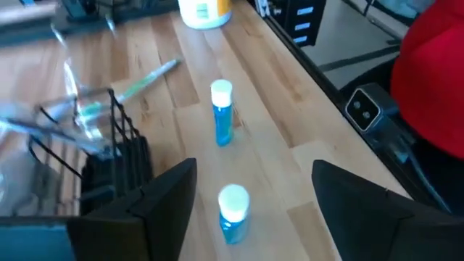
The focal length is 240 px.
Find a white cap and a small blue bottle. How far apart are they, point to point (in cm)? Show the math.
White cap: pixel (234, 196), depth ≈ 17.6 cm
Small blue bottle: pixel (221, 86), depth ≈ 24.8 cm
Offset in the image plane ≈ 9.7 cm
Depth offset = 24.8 - 17.6 = 7.2 cm
Distance = sqrt(offset in the image plane^2 + depth offset^2) = sqrt(9.7^2 + 7.2^2) = 12.1 cm
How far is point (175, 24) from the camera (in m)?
0.510
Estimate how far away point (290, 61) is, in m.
0.410
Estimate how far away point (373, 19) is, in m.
2.035
